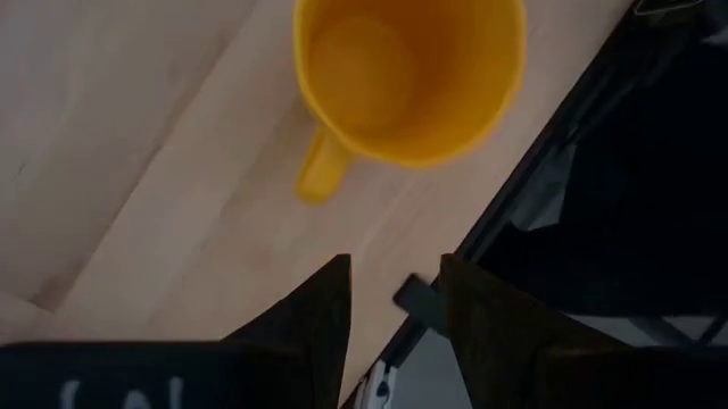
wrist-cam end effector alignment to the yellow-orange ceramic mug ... Right: 1.7 cm, then up: 6.1 cm
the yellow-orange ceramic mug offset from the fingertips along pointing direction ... 15.0 cm
